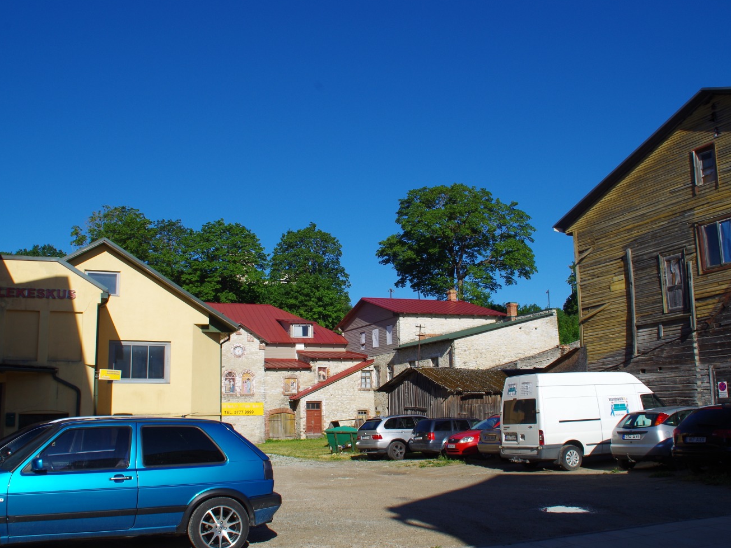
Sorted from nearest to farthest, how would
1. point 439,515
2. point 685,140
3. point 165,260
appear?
point 439,515 < point 685,140 < point 165,260

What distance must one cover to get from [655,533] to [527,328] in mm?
34064

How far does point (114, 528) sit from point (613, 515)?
7151 mm

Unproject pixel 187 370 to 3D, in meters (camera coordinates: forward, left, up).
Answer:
(22.52, 5.76, -3.14)

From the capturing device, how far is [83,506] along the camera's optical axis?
742 centimetres

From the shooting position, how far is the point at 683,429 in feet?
48.6

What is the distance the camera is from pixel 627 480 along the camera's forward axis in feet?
49.4

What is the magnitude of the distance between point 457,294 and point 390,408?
2350cm

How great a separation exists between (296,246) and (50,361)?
177 feet

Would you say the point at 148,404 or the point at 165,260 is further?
the point at 165,260

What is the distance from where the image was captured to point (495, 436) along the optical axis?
66.8ft

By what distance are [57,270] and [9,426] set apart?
446 centimetres

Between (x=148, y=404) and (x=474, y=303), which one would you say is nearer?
(x=148, y=404)

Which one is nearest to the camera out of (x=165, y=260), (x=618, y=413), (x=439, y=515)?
(x=439, y=515)

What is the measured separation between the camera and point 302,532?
31.1 feet

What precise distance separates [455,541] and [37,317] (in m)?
15.2

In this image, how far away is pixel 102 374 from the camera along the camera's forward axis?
20.1 metres

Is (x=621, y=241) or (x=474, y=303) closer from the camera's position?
(x=621, y=241)

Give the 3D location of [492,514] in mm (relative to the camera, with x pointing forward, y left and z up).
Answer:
(10766, -1945, -3705)

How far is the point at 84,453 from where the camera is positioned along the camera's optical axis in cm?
777

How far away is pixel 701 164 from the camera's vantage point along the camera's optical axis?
22282 millimetres

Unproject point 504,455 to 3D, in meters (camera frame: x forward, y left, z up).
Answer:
(18.95, -3.76, -4.93)

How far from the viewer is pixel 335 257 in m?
74.7
